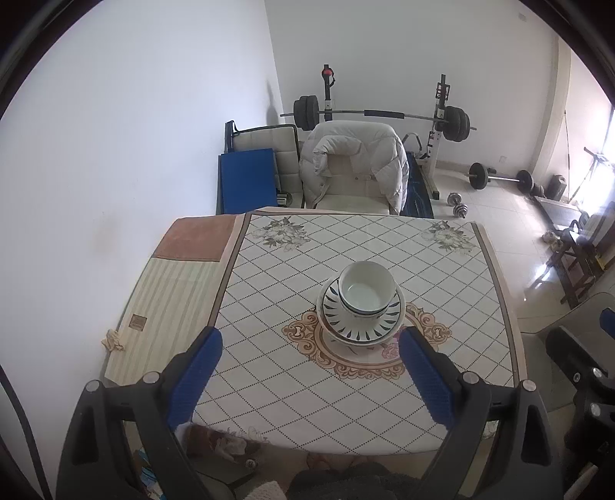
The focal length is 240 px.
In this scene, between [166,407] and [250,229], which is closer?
[166,407]

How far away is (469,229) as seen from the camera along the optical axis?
2.196 feet

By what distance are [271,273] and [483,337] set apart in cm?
59.3

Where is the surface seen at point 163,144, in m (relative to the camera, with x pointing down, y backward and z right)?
(-0.449, -0.698, -0.563)

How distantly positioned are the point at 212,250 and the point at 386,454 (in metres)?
0.742

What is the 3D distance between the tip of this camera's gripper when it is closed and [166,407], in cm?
8.8

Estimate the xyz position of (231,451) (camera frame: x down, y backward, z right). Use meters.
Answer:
(0.779, -0.694, -0.320)

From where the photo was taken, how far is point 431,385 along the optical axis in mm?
80

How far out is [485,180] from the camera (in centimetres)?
174.3

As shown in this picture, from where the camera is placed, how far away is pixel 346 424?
38.9 centimetres

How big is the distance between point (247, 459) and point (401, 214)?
1.723 metres

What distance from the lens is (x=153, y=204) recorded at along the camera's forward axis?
72.0 centimetres

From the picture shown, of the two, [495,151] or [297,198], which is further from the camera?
[495,151]

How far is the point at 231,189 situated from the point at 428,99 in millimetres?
1929

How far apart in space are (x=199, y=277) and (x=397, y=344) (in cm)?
58.0

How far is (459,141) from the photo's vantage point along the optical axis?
1.507 meters

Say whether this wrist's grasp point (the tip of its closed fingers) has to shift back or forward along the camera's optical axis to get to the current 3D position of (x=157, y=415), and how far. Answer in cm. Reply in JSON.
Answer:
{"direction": "back", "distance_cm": 7.6}

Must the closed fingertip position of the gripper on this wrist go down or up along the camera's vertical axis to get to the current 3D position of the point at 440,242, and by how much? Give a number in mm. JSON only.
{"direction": "up", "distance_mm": 95}

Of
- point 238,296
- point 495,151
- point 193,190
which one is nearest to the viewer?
point 238,296

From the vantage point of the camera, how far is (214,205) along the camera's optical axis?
1.142 metres

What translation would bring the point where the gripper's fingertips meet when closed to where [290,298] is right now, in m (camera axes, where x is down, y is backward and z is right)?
(0.059, -0.459, -0.048)

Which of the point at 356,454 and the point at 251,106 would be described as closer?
the point at 356,454

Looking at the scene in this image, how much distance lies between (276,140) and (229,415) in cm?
123.8

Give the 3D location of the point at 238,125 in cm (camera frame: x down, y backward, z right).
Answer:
(-85.4, -125.5, -44.1)

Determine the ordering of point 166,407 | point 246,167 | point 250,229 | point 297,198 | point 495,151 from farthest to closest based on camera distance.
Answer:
point 495,151, point 297,198, point 246,167, point 250,229, point 166,407

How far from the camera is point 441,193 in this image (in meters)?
1.898

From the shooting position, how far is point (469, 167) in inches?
80.69
